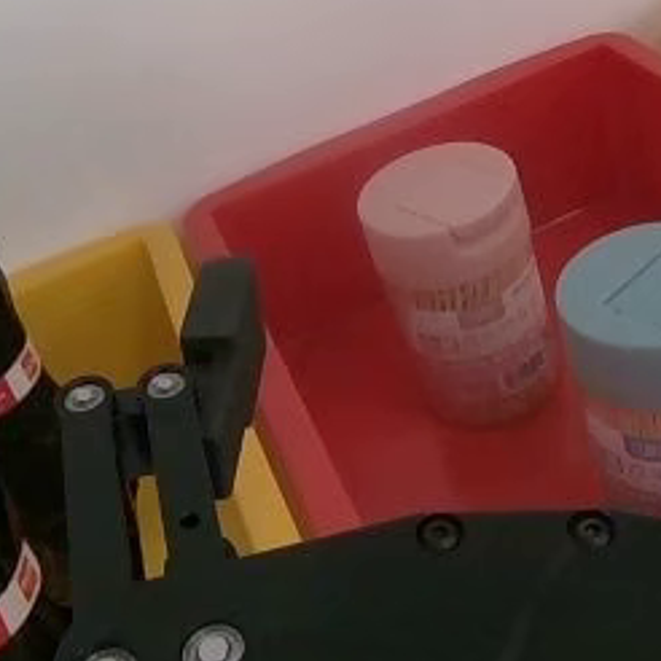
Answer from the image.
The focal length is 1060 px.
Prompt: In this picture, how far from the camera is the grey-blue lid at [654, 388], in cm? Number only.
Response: 24.5

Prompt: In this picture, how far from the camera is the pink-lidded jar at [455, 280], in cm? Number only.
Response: 31.1

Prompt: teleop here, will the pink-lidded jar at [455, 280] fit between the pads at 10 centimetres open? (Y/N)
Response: Y

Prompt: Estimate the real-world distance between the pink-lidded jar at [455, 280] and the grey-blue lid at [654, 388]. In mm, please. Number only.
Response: 83

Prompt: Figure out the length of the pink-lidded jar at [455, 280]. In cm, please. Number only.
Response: 9.1

